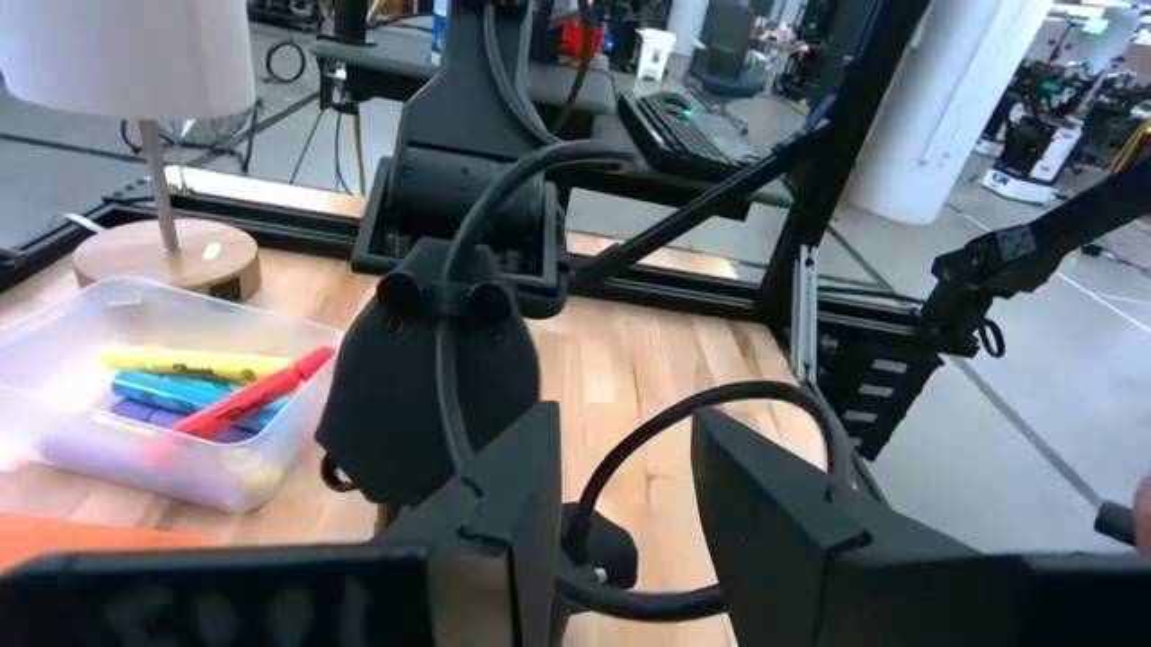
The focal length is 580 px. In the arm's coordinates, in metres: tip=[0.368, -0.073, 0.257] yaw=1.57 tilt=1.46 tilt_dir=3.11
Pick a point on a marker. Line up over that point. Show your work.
Marker: at (229, 367)
Spot straight below the gripper: below the image
Offset right in the image ~ -0.222 m
Offset up in the image ~ 0.262 m
Image right, in the arm's axes = (cos(yaw), sin(yaw)) = (cos(1.57), sin(1.57)) = (0.001, 1.000)
Image up, in the arm's axes = (-sin(yaw), cos(yaw)) = (-1.000, 0.001)
Move = offset right * image right + offset up * image up = -0.222 * (0.001, 1.000) + 0.262 * (-1.000, 0.001) = (-0.262, -0.222) m
Goal = tip + move = (0.368, -0.073) + (-0.262, -0.222) = (0.106, -0.295) m
Length of the move = sqrt((-0.262)**2 + (-0.222)**2) = 0.343 m
Lined up already (within 0.02 m)? 0.343 >= 0.02, so no
